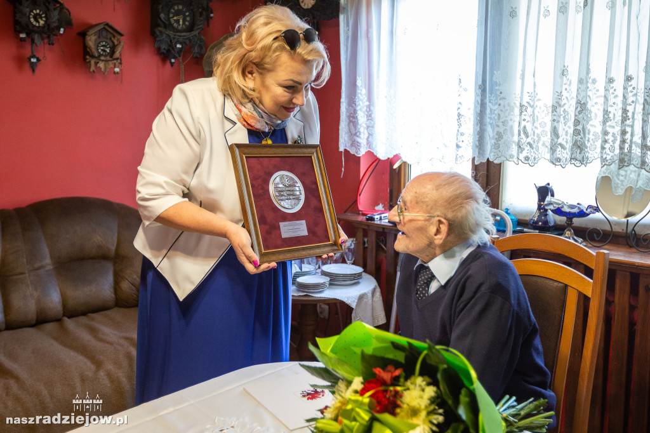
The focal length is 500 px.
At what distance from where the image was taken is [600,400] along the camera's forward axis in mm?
2080

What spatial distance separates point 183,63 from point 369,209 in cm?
166

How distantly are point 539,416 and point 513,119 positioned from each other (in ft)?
6.00

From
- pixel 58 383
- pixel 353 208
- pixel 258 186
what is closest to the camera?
pixel 258 186

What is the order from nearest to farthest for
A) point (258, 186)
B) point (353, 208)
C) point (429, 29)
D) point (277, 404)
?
point (277, 404) < point (258, 186) < point (429, 29) < point (353, 208)

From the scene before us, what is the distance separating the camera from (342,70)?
10.5 ft

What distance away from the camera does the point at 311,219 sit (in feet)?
4.74

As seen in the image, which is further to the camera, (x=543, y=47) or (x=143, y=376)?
(x=543, y=47)

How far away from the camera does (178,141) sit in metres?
1.34

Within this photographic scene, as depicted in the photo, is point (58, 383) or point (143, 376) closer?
point (143, 376)

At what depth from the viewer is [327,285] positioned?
8.77 ft

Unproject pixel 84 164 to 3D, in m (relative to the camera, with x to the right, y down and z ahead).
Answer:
(-1.50, -0.32, 3.10)

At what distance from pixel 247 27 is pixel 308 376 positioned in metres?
0.94

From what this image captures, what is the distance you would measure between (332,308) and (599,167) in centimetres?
192

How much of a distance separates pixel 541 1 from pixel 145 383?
7.34 feet

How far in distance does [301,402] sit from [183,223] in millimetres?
550

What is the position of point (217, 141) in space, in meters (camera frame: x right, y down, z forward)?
(-0.30, -0.21, 1.38)

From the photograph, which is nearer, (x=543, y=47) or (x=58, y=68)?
(x=543, y=47)

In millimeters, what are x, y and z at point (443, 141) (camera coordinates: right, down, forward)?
(624, -393, 2611)

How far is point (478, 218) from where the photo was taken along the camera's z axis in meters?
1.34

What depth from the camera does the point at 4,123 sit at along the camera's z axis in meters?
2.81

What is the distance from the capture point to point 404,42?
281cm

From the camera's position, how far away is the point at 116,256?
2.96 meters
